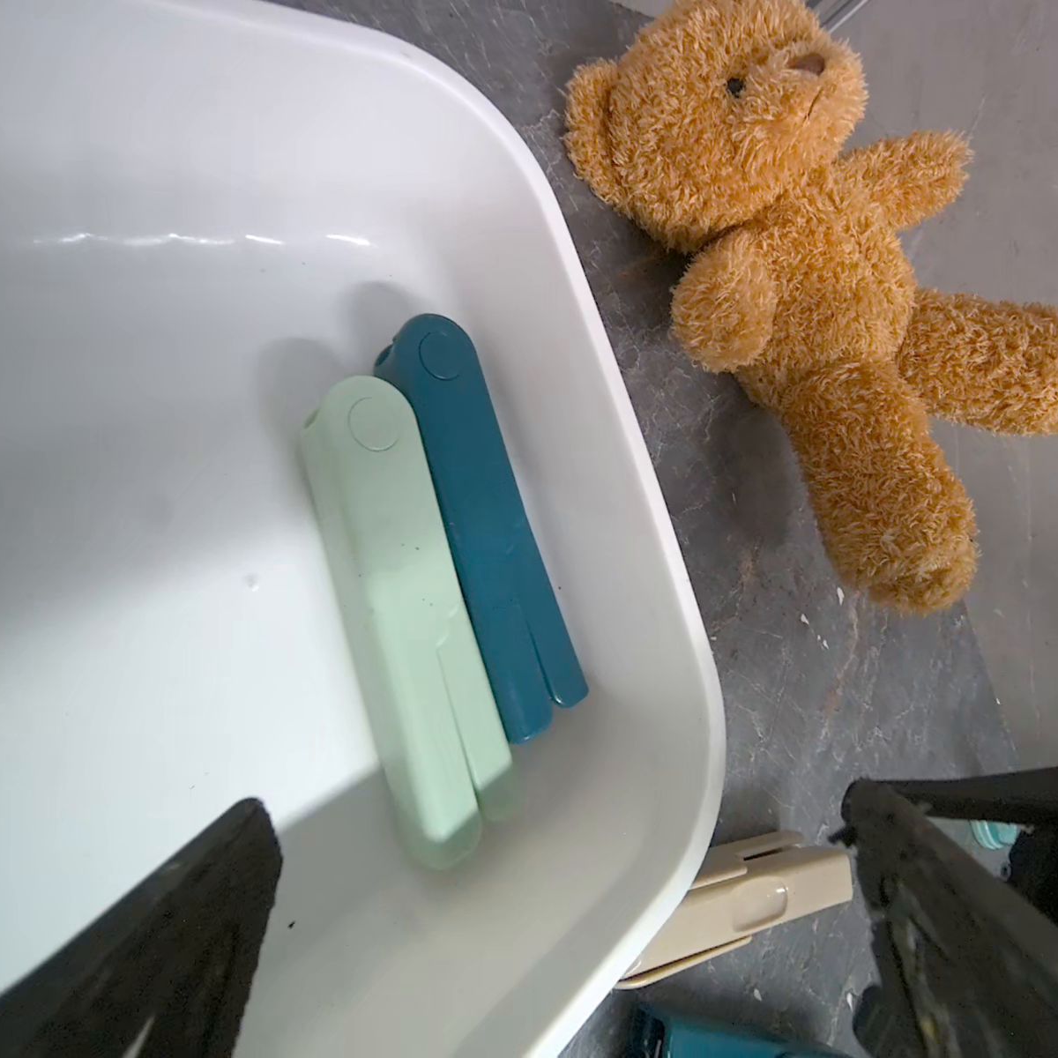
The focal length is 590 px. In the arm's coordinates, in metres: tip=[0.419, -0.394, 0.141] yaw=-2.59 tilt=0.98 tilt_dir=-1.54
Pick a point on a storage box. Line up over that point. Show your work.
Storage box: at (625, 512)
Where the gripper would land: (348, 789)
Error right in the picture ≈ 0.057 m
Error up in the picture ≈ 0.075 m
Picture right, in the arm's axes = (cos(yaw), sin(yaw)) = (cos(-2.59), sin(-2.59)) = (-0.852, -0.524)
Picture up, in the arm's axes = (-sin(yaw), cos(yaw)) = (0.524, -0.852)
Move = error right × picture right + error up × picture up = 0.057 × (-0.852, -0.524) + 0.075 × (0.524, -0.852) = (-0.009, -0.094) m
New position = tip + move = (0.419, -0.394) + (-0.009, -0.094) = (0.410, -0.488) m
Length of the move = √((-0.009)² + (-0.094)²) = 0.094 m
Lined up to begin with (within 0.02 m)? 0.094 ≥ 0.02, so no
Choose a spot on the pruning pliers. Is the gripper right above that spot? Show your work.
Pruning pliers: at (400, 596)
Where the gripper would land: (348, 789)
Error right in the picture ≈ 0.001 m
Error up in the picture ≈ 0.051 m
Picture right, in the arm's axes = (cos(yaw), sin(yaw)) = (cos(-2.59), sin(-2.59)) = (-0.852, -0.524)
Picture up, in the arm's axes = (-sin(yaw), cos(yaw)) = (0.524, -0.852)
Move = error right × picture right + error up × picture up = 0.001 × (-0.852, -0.524) + 0.051 × (0.524, -0.852) = (0.026, -0.044) m
New position = tip + move = (0.419, -0.394) + (0.026, -0.044) = (0.445, -0.438) m
Length of the move = √(0.026² + (-0.044)²) = 0.051 m
Lined up (within 0.02 m)? 0.051 ≥ 0.02, so no
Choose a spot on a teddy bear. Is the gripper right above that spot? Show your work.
Teddy bear: at (804, 274)
Where the gripper would land: (348, 789)
Error right in the picture ≈ 0.177 m
Error up in the picture ≈ 0.214 m
Picture right, in the arm's axes = (cos(yaw), sin(yaw)) = (cos(-2.59), sin(-2.59)) = (-0.852, -0.524)
Picture up, in the arm's axes = (-sin(yaw), cos(yaw)) = (0.524, -0.852)
Move = error right × picture right + error up × picture up = 0.177 × (-0.852, -0.524) + 0.214 × (0.524, -0.852) = (-0.039, -0.275) m
New position = tip + move = (0.419, -0.394) + (-0.039, -0.275) = (0.380, -0.669) m
Length of the move = √((-0.039)² + (-0.275)²) = 0.278 m
Lined up (within 0.02 m)? 0.278 ≥ 0.02, so no
